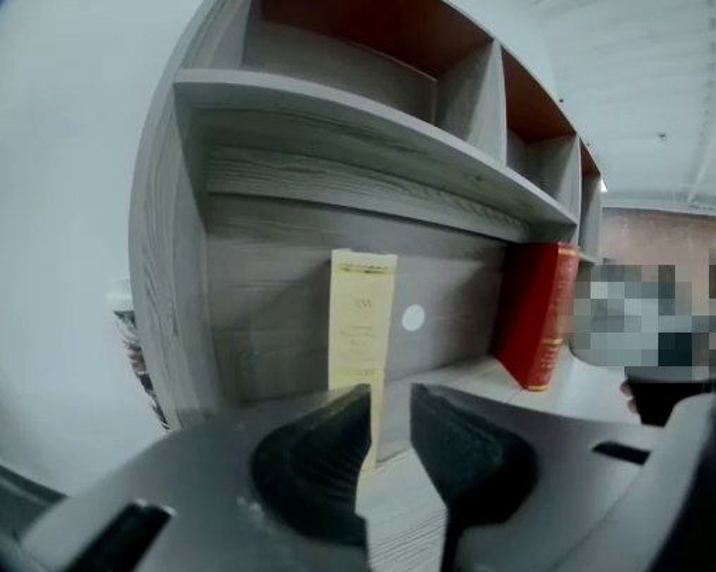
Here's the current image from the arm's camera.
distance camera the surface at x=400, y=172 About 24.5 cm.
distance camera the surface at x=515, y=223 About 36.3 cm.
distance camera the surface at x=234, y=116 About 13.8 cm.
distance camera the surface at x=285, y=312 About 28.0 cm.
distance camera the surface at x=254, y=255 About 25.1 cm.
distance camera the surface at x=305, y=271 About 27.7 cm.
